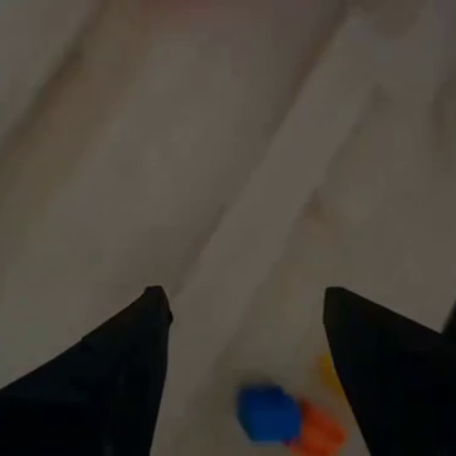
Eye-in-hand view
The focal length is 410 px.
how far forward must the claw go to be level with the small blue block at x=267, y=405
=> Roughly 10.7 cm
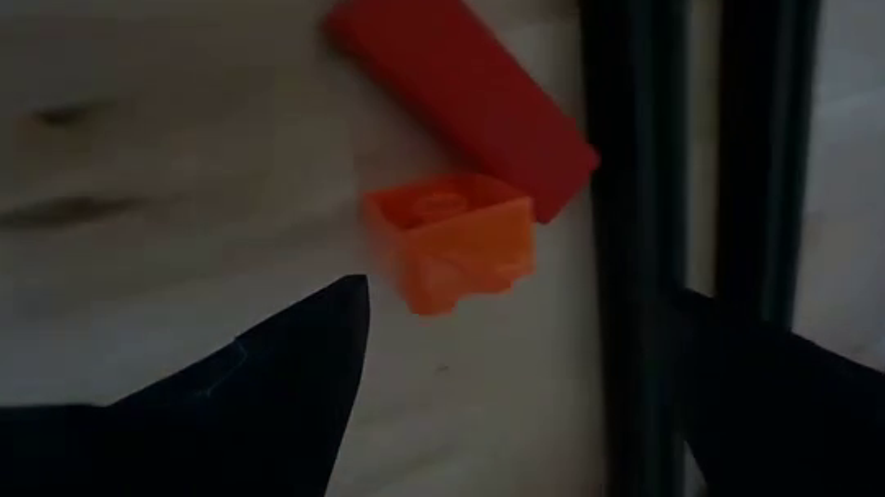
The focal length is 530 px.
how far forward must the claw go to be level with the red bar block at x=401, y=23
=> Roughly 2.5 cm
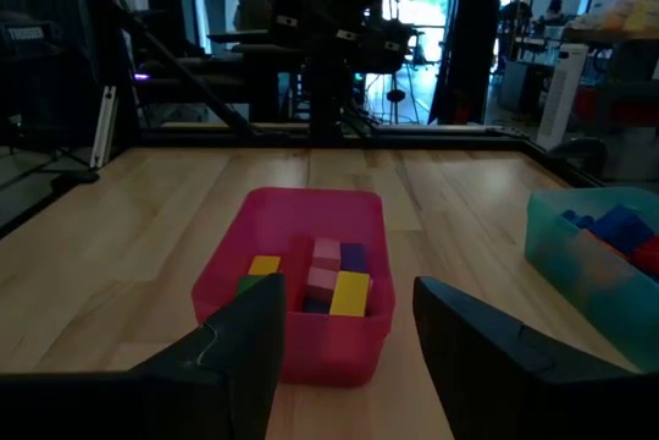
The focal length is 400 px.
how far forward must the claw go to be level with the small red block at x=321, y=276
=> Roughly 18.7 cm
